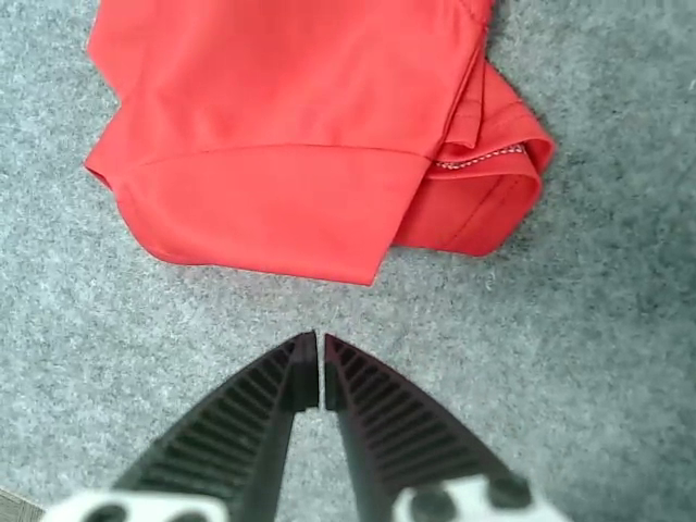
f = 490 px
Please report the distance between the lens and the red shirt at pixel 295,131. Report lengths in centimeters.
19.8 centimeters

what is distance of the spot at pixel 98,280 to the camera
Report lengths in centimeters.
24.0 centimeters

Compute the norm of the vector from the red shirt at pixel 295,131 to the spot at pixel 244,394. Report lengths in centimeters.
12.2 centimeters

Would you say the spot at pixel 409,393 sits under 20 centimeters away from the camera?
yes

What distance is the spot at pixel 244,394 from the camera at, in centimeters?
10.7 centimeters

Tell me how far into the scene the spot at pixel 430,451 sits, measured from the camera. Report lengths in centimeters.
8.6 centimeters

